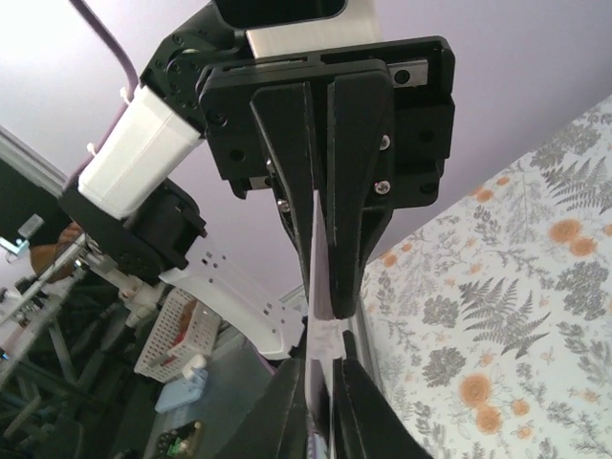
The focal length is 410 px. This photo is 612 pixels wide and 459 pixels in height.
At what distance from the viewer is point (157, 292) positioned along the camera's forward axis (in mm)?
1452

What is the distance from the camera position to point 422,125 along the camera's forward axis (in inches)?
6.75

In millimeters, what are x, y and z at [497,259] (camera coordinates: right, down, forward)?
(285, 44, 598)

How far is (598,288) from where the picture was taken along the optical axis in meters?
0.467

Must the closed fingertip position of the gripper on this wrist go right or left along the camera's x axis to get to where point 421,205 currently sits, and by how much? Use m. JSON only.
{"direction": "right", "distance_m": 0.047}

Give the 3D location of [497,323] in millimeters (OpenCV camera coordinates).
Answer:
(253, 124, 529)

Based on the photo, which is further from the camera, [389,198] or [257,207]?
[257,207]

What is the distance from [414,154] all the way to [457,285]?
49.3cm

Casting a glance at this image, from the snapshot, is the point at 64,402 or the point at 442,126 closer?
the point at 442,126

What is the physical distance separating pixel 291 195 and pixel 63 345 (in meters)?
3.541

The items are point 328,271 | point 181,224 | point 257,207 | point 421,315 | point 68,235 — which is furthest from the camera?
point 68,235

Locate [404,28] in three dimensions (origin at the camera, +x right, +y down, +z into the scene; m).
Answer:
(0.157, -0.320, 0.648)

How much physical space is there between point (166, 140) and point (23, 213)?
73.8 cm

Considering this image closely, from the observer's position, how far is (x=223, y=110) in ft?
0.519

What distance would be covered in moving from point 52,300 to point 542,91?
3.530 meters

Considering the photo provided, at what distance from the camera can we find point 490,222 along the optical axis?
25.95 inches

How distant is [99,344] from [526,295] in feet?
11.031

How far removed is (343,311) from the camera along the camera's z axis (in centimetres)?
11.5

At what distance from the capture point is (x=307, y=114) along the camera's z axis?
13.7cm

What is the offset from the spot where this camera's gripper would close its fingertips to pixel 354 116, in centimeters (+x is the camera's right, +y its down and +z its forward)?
(1.1, -7.2, 3.9)

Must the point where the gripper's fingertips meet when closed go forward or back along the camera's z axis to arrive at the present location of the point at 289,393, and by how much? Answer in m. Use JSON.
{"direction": "back", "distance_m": 0.022}

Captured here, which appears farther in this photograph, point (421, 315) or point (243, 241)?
point (243, 241)

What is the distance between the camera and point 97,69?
683mm

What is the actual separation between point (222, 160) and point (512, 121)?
70.7 centimetres

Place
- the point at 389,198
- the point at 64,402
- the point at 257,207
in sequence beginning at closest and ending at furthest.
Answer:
the point at 389,198, the point at 257,207, the point at 64,402

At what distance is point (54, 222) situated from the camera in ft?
2.978

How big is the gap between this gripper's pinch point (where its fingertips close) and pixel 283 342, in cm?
44.5
